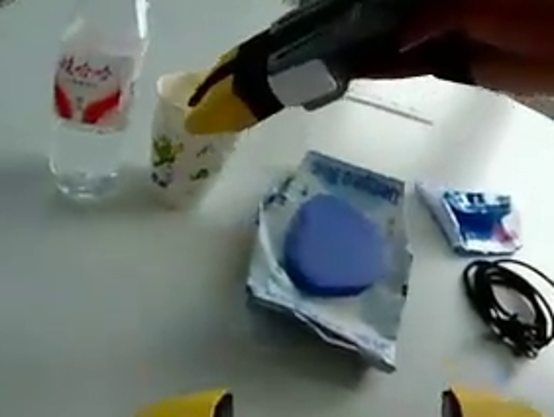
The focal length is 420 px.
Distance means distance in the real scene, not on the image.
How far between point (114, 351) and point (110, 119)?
0.430 ft

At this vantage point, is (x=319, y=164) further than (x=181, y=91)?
Yes

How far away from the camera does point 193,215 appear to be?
11.75 inches

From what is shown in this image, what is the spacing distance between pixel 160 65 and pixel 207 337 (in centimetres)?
36.5

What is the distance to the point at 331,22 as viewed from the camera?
0.192 meters

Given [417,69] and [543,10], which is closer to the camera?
[543,10]

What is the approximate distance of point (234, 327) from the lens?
237 mm

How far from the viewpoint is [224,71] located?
246 millimetres

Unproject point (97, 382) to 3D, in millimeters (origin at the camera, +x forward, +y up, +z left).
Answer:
(180, -84, 92)

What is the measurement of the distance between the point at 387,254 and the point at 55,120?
0.266 m

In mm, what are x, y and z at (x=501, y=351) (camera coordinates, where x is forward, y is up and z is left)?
(294, -120, -184)

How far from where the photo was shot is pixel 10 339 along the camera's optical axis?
0.576 ft

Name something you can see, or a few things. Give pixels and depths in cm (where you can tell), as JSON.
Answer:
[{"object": "clear water bottle", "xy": [99, 71]}, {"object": "blue pouch", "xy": [332, 252], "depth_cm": 30.3}, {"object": "small blue packet", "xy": [478, 217], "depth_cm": 42.4}, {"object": "coiled black cable", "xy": [519, 299]}, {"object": "paper cup", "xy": [179, 140], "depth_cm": 25.9}]

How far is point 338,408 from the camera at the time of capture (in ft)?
0.704

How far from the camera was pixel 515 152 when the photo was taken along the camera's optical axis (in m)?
0.791

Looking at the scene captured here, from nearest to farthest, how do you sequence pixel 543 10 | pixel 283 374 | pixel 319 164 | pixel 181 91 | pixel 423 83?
pixel 543 10 < pixel 283 374 < pixel 181 91 < pixel 319 164 < pixel 423 83

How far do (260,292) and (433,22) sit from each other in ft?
0.558

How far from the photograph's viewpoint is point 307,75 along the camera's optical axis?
194mm
